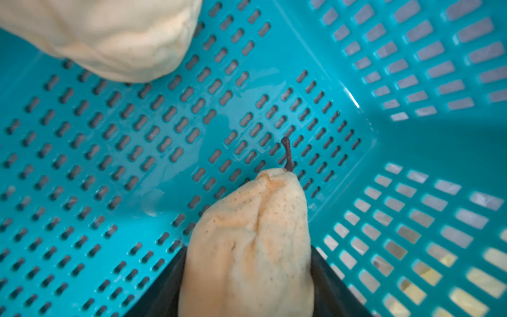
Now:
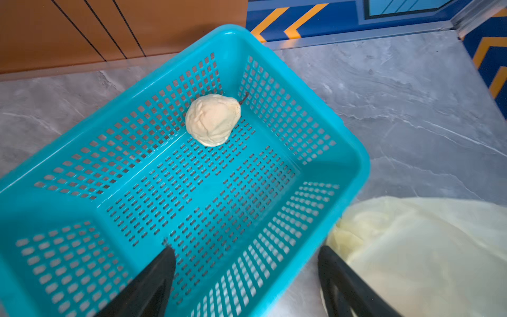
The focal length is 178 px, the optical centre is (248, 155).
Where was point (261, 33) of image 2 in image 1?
out of view
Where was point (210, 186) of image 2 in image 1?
[160, 191]
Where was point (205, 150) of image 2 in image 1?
[125, 93]
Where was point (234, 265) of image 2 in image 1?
out of view
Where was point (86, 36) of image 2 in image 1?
out of view
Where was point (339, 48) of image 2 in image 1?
out of view
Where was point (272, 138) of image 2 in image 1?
[318, 46]
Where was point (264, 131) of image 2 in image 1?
[296, 25]
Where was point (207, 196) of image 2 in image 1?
[155, 218]
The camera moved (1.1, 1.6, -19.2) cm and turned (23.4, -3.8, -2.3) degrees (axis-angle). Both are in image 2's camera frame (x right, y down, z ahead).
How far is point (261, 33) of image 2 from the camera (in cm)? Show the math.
Match in image 1: out of view, so can't triangulate
Estimated depth ≈ 37.2 cm
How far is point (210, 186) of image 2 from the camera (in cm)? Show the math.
Match in image 1: (160, 191)
Lens distortion: small
Without the rotation = (160, 191) rotated by (-23.4, 3.8, 2.3) degrees = (157, 272)
Parallax in y = 272 − 186 = 86 px
Pixels from centre = 272 − 155 = 117 px
Depth = (focal length × move down − pixels from centre × move ahead) ÷ parallax = (178 × 1.6 − 117 × (-19.2)) ÷ 86 = (284.8 − (-2246.4)) ÷ 86 = 2531.2 ÷ 86 = 29.4 cm
